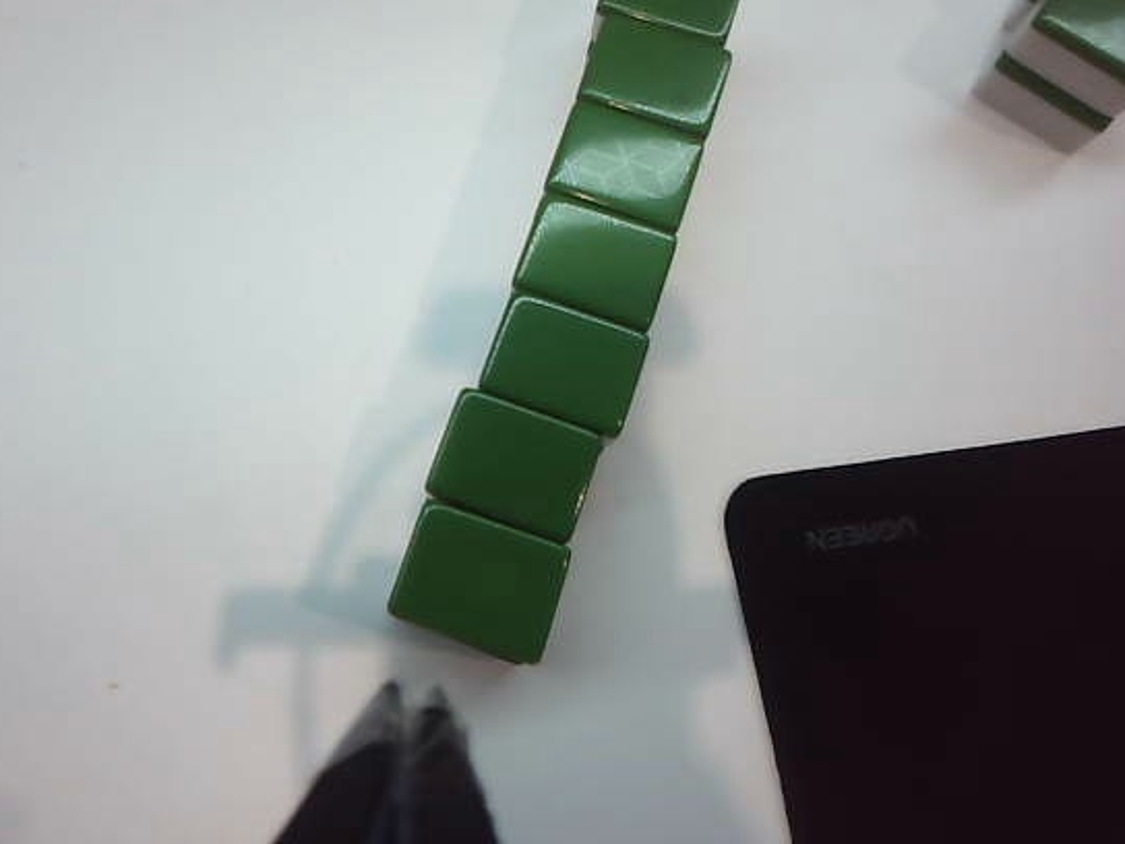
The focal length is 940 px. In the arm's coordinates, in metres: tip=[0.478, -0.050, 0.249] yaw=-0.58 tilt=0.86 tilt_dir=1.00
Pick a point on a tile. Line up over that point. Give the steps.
Tile: at (478, 580)
Going straight down, the gripper lands at: (471, 705)
Error right in the image ~ 0.002 m
Error up in the image ~ 0.031 m
Image right, in the arm's axes = (cos(yaw), sin(yaw)) = (cos(-0.58), sin(-0.58)) = (0.836, -0.548)
Image up, in the arm's axes = (-sin(yaw), cos(yaw)) = (0.548, 0.836)
Move = error right * image right + error up * image up = 0.002 * (0.836, -0.548) + 0.031 * (0.548, 0.836) = (0.019, 0.025) m
Target = tip + move = (0.478, -0.050) + (0.019, 0.025) = (0.497, -0.025) m
Distance to move = sqrt(0.019**2 + 0.025**2) = 0.031 m
Lined up before the move (within 0.02 m)? 0.031 >= 0.02, so no
